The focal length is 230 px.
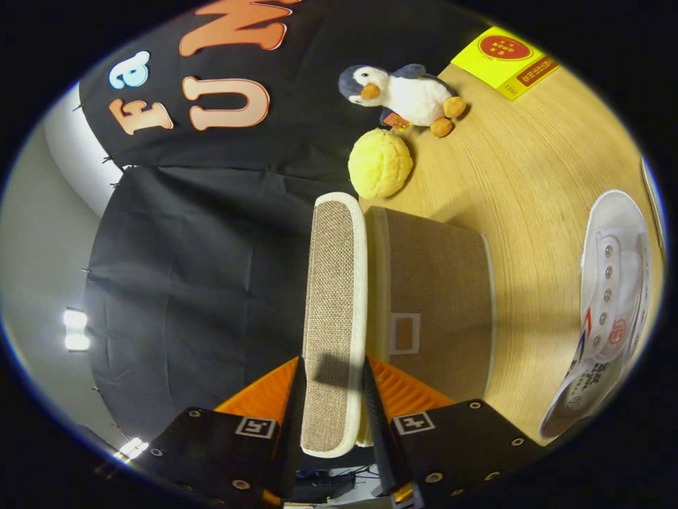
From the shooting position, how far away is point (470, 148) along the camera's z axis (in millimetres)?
296

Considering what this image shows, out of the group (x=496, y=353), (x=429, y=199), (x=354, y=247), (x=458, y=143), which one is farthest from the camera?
(x=429, y=199)

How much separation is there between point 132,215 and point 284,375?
1203mm

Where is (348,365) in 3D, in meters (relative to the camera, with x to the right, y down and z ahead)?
(0.007, 0.077, 0.127)

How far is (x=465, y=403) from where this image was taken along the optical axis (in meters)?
0.066

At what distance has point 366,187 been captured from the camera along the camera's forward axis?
0.474 metres

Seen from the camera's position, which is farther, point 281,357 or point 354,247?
point 281,357

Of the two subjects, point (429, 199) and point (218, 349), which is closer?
point (429, 199)

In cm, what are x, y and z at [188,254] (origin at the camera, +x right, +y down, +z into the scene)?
(-62.7, -0.8, 82.3)

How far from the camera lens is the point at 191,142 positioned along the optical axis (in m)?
0.730

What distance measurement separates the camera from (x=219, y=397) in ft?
2.302

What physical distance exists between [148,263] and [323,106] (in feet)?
3.216

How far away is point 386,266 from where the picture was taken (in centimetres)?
18.6

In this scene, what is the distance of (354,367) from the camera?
0.409 ft

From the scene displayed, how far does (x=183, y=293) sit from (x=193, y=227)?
0.321 metres

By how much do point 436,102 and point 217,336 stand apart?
3.483 ft

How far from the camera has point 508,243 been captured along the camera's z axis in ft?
0.779
